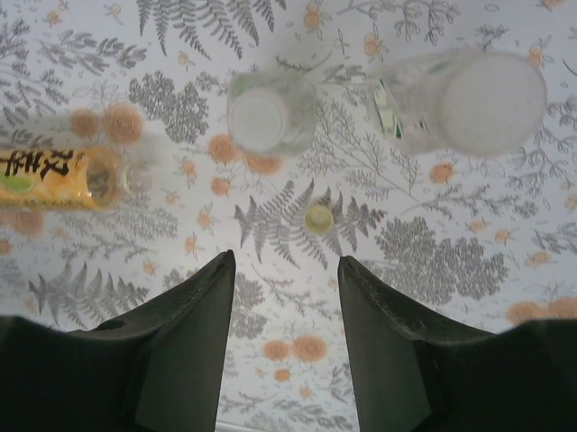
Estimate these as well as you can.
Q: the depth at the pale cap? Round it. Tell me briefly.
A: The depth of the pale cap is 37 cm.
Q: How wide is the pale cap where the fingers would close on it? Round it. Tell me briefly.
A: The pale cap has a width of 3 cm.
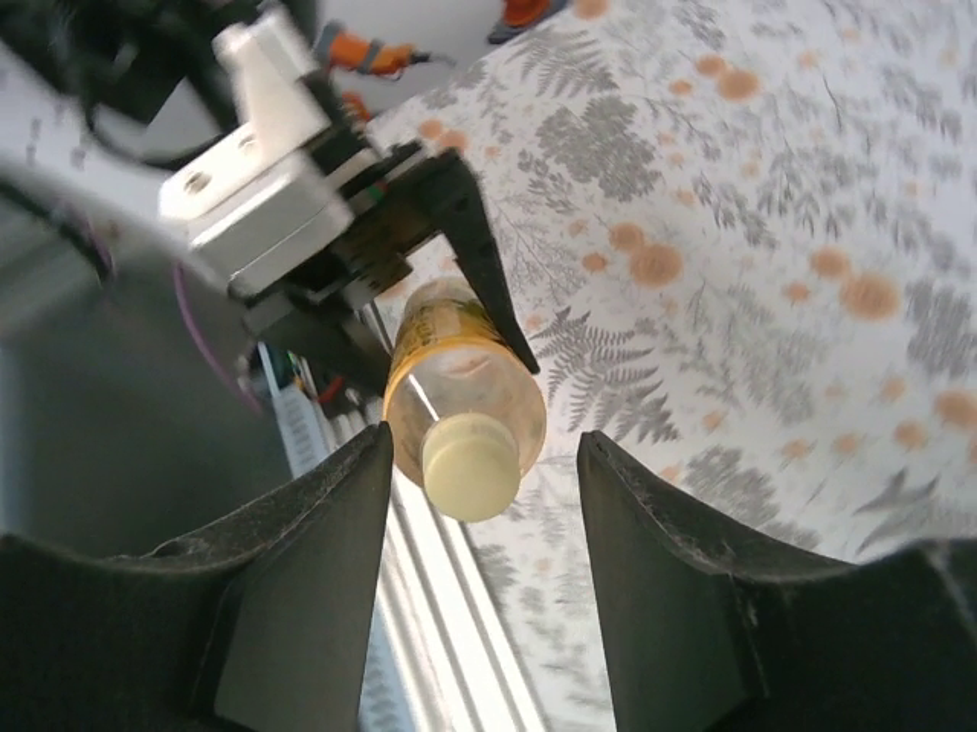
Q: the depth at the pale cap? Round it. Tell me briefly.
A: The depth of the pale cap is 18 cm.
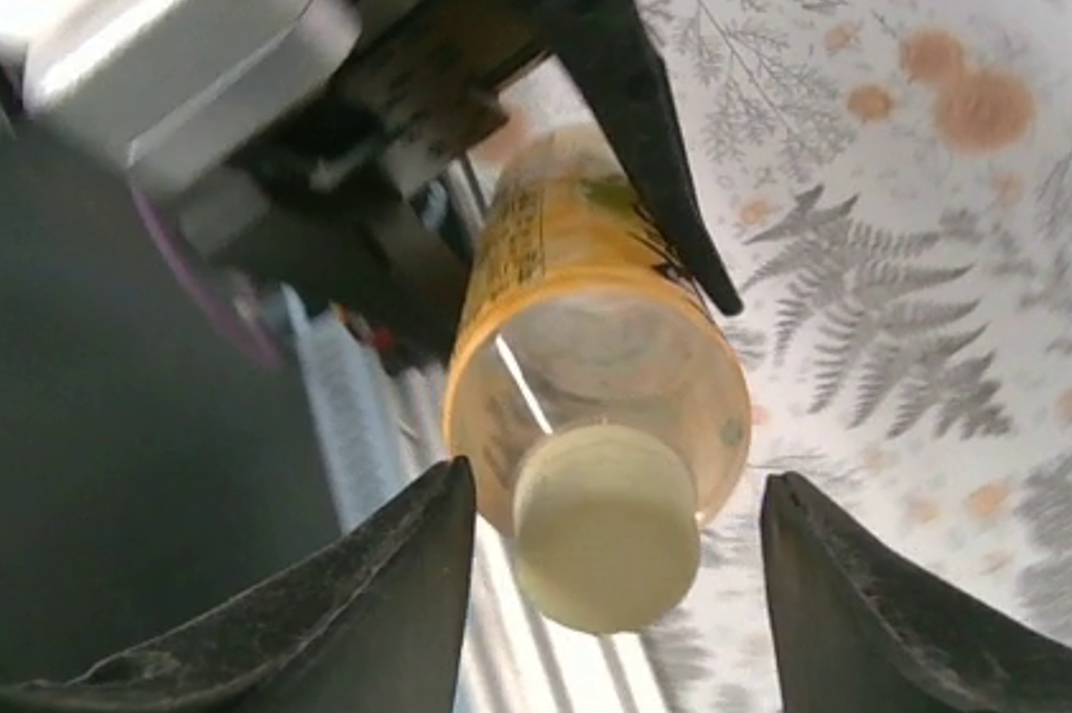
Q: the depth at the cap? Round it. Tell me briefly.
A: The depth of the cap is 15 cm.
